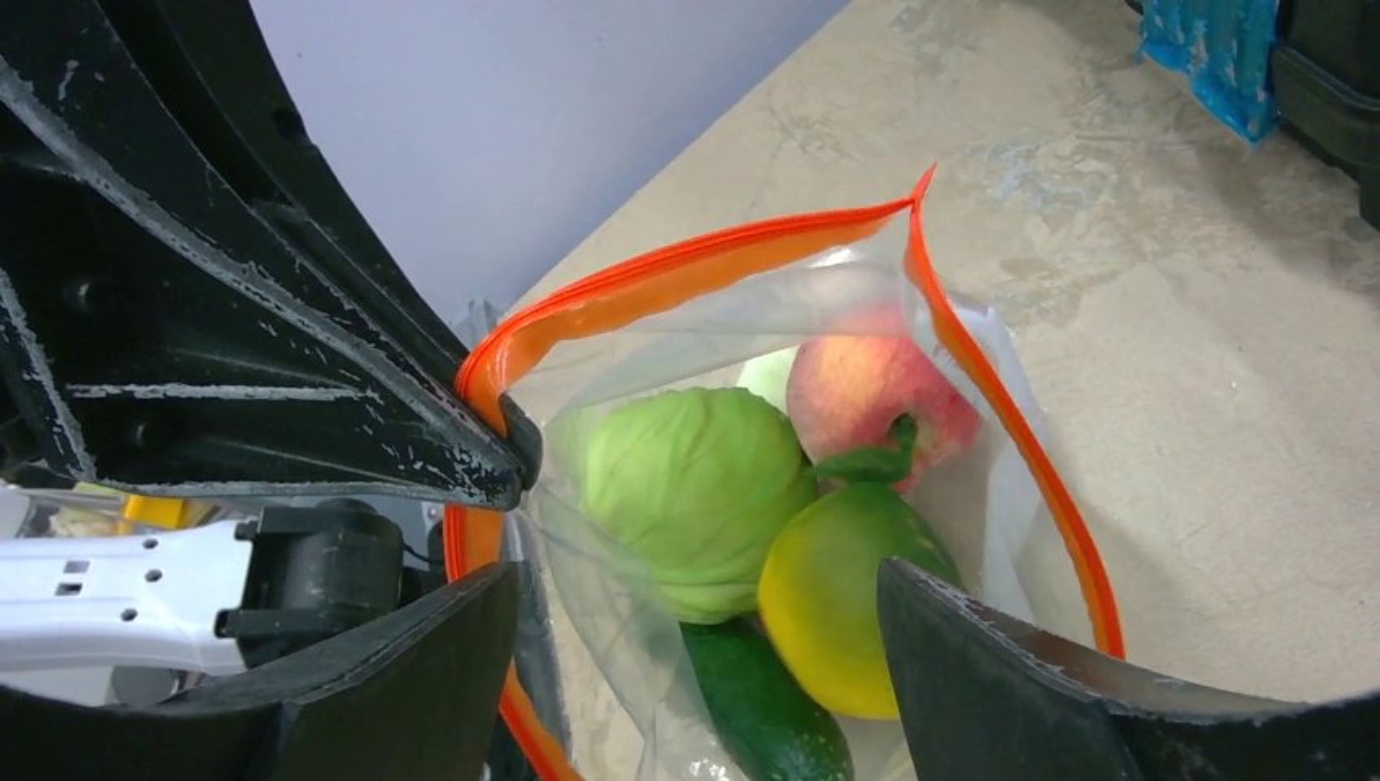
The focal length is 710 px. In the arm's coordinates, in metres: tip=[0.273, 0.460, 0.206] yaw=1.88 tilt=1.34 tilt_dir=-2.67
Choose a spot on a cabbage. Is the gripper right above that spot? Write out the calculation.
Cabbage: pixel (697, 467)
Where the gripper would land: (966, 695)
Offset right in the picture ≈ -0.047 m
Offset up in the picture ≈ 0.066 m
Picture right, in the arm's axes = (cos(yaw), sin(yaw)) = (cos(1.88), sin(1.88)) = (-0.304, 0.953)
Picture up, in the arm's axes = (-sin(yaw), cos(yaw)) = (-0.953, -0.304)
Move = offset right × picture right + offset up × picture up = -0.047 × (-0.304, 0.953) + 0.066 × (-0.953, -0.304) = (-0.049, -0.065) m
Target = tip + move = (0.273, 0.460) + (-0.049, -0.065) = (0.224, 0.395) m
Distance to move = √((-0.049)² + (-0.065)²) = 0.081 m
Lined up (within 0.02 m)? 0.081 ≥ 0.02, so no
